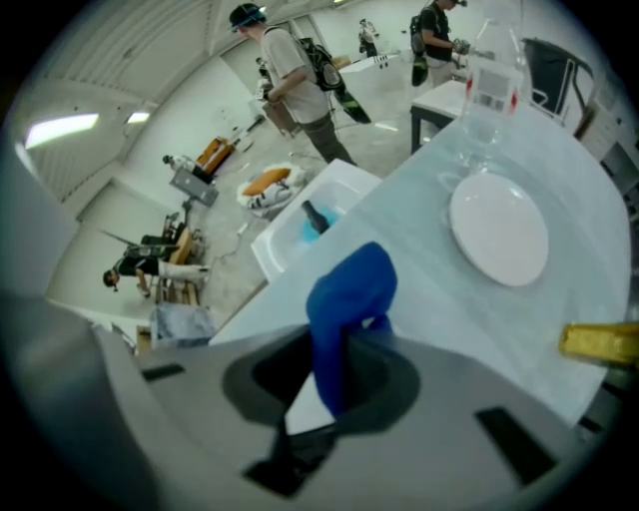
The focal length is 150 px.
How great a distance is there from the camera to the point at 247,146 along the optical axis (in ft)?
10.608

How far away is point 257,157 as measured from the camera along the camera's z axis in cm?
275.0

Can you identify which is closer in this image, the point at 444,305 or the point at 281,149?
the point at 444,305

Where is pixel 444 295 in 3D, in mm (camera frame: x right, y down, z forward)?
(133, 50, 136)

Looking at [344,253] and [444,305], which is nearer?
[444,305]

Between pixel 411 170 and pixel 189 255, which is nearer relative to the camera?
pixel 411 170

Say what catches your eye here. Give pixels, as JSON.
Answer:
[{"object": "white plate", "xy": [496, 233]}, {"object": "clear bottle", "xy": [490, 96]}, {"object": "blue cloth", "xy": [345, 299]}]

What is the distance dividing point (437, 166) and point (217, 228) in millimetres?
3140

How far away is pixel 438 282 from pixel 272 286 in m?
0.230

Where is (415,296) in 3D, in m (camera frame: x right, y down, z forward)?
(0.102, 0.052, 0.148)

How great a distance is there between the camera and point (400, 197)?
7.47 inches

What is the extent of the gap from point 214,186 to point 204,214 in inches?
35.28

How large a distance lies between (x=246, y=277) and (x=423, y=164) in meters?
1.949

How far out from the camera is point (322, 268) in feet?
0.667

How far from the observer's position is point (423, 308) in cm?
14.1

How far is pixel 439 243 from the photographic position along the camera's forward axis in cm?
15.2

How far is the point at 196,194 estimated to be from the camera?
8.397ft

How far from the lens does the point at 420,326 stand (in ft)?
0.453
